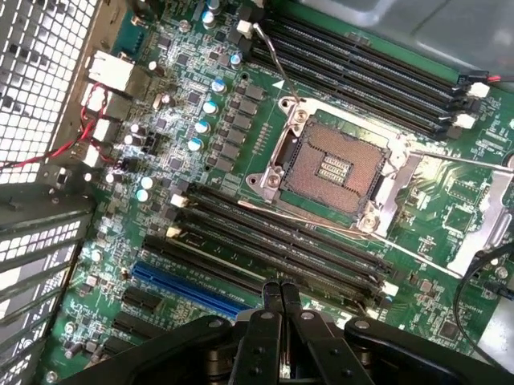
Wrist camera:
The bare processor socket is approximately six centimetres in width.
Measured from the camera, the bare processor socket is twenty-one centimetres away.
